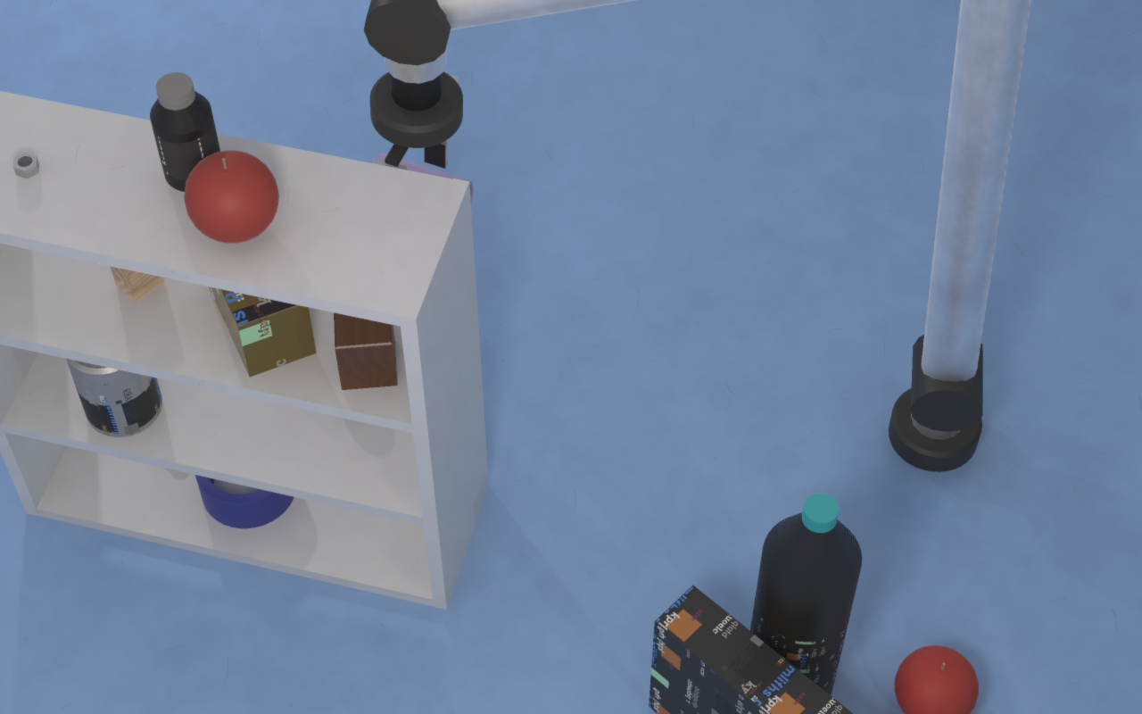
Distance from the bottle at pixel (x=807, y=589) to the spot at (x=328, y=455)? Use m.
0.48
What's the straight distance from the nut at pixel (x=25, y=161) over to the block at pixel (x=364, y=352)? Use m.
0.33
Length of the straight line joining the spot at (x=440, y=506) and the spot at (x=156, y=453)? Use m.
0.28
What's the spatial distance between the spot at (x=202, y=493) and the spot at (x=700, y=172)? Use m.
0.71
